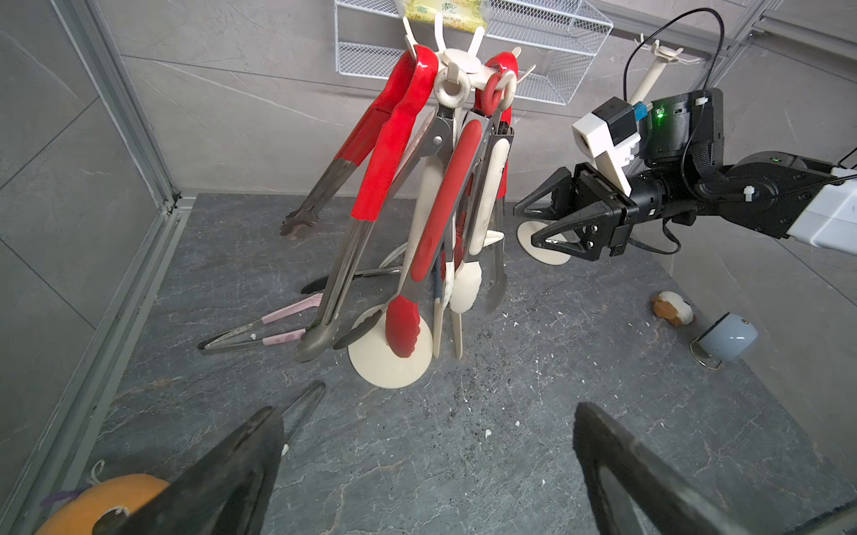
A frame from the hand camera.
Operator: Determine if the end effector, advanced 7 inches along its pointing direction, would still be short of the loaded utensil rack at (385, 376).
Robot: Yes.
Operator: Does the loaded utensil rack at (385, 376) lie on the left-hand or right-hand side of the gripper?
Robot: Left.
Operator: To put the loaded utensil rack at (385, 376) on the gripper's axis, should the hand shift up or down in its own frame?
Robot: Down.
